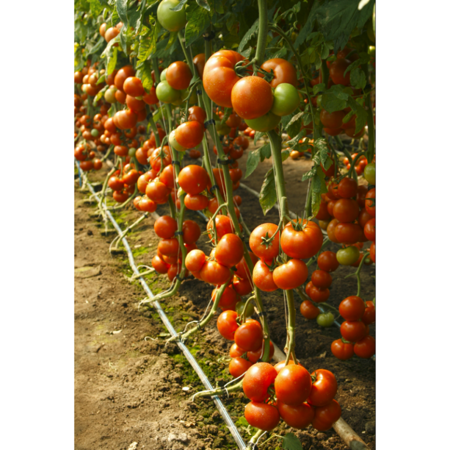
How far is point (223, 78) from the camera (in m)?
0.818
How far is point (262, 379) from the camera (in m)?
0.913
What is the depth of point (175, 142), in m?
1.366
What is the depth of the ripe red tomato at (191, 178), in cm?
137.2
